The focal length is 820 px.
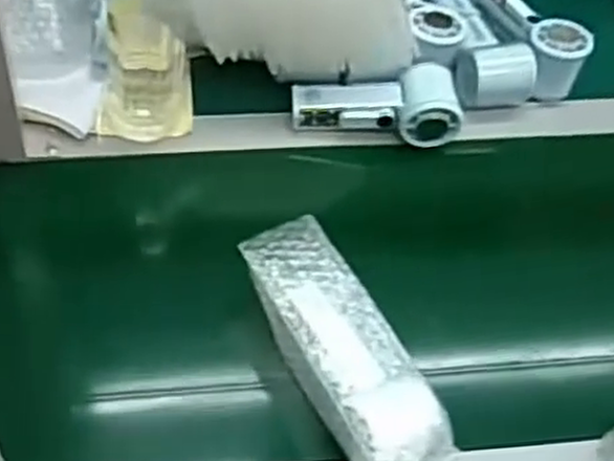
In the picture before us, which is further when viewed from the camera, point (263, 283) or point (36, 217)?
point (36, 217)

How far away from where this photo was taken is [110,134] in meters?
0.740

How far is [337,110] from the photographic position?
30.28 inches

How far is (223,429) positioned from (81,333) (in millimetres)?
217

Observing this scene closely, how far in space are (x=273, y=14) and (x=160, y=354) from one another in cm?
50.0

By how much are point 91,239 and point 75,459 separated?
30.1cm

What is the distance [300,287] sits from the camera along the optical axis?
2.033ft

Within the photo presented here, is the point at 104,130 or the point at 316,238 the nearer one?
the point at 316,238

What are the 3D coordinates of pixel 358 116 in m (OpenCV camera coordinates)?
(0.046, -0.104, 0.771)

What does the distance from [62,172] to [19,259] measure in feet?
0.378

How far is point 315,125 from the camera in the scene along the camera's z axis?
2.543 feet

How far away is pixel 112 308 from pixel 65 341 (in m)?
0.071

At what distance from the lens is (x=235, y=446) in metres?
1.022

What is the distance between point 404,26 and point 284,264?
0.269 metres

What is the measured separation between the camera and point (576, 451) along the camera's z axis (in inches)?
25.06

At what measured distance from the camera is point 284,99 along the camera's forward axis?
31.07 inches

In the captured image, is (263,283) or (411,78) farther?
(411,78)

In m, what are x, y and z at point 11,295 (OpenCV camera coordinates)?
(-0.345, 0.076, 0.918)

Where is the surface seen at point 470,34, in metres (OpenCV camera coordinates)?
(0.156, -0.189, 0.826)

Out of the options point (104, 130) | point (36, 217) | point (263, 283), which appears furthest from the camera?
point (36, 217)

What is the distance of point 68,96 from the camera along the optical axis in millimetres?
727

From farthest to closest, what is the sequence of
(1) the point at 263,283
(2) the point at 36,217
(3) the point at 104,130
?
(2) the point at 36,217, (3) the point at 104,130, (1) the point at 263,283

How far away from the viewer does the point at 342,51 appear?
2.402ft
